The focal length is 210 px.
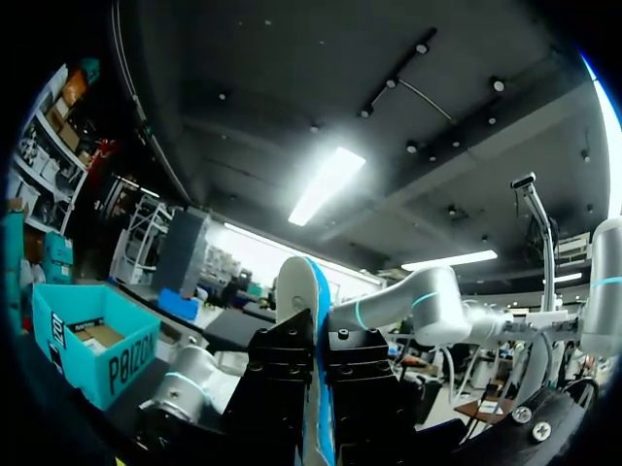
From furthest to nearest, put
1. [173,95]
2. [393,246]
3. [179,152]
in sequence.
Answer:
[393,246] → [179,152] → [173,95]

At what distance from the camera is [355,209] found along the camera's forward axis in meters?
3.293

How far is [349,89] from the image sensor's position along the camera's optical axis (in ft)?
5.036

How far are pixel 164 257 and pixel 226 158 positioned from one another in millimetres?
2144

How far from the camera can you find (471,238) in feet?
9.862

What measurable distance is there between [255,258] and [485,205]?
15.915 ft

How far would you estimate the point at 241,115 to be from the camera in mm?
2112

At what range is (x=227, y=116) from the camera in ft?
7.106

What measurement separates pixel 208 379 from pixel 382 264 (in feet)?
16.880

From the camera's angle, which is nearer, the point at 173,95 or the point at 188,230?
the point at 188,230

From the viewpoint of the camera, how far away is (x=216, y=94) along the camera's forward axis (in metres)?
1.817

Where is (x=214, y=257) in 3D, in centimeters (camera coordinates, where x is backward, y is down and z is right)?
(-457.6, 46.6, -250.4)

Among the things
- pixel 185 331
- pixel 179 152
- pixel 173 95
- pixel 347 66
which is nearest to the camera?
pixel 185 331

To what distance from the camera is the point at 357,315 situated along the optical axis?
0.495 metres

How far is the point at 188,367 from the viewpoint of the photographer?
290 millimetres

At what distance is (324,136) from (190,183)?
309.3 centimetres

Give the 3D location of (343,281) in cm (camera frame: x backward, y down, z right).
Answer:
(-491.6, 103.3, 65.2)

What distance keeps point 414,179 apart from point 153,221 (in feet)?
15.362

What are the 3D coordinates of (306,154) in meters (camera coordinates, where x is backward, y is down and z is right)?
(-2.577, -1.116, -0.135)

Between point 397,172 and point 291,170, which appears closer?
point 397,172

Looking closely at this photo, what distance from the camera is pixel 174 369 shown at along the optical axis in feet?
0.889

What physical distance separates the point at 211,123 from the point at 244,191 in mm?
1730
